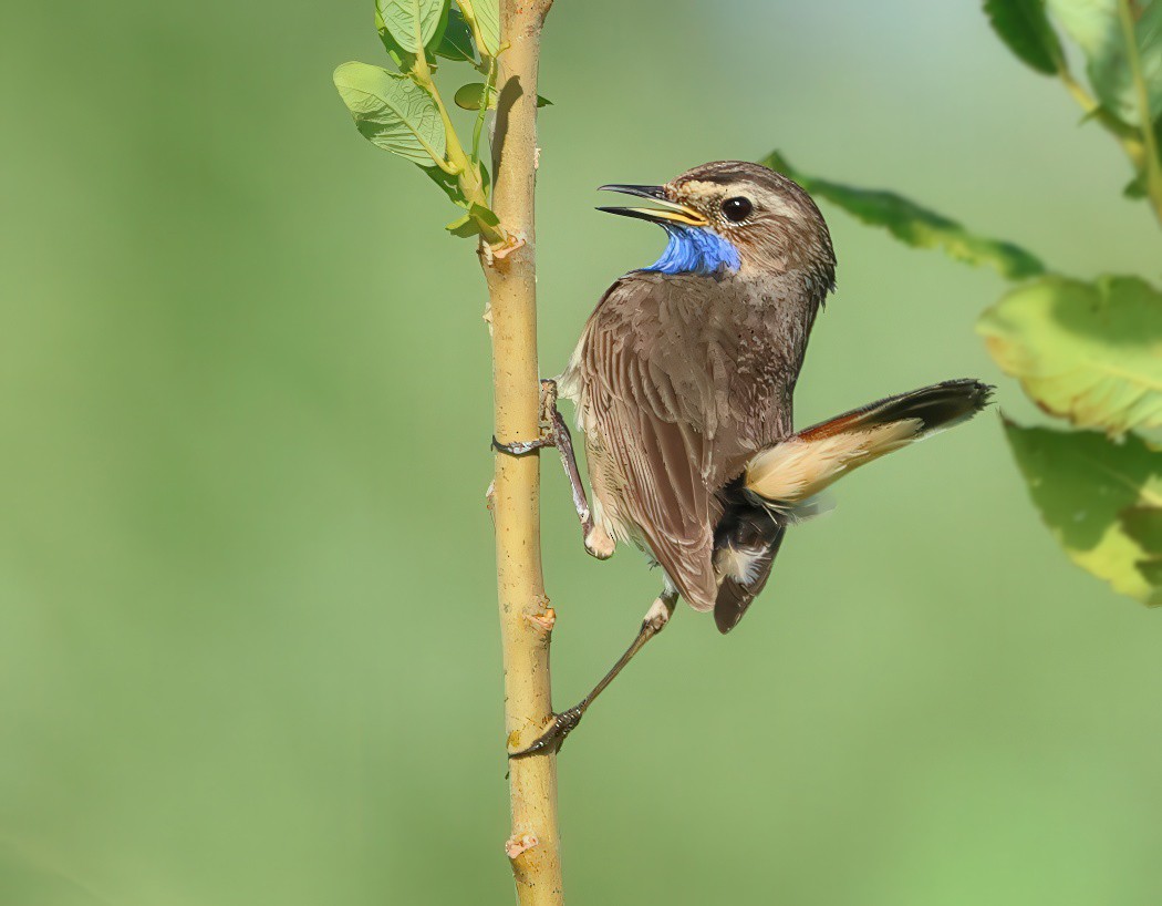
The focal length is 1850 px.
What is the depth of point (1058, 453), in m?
0.257
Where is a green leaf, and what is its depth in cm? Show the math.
Location: (915, 224)
Endpoints: (765, 163), (1041, 273)
Span in the image = sqrt((1041 - 765)^2 + (273 - 163)^2) = 297 px
Actual span: about 4.4 cm
Distance = focal length * actual span / span in the image = 1850 * 4.4 / 297 = 27.4 cm
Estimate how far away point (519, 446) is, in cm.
34.3
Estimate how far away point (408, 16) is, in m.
0.310
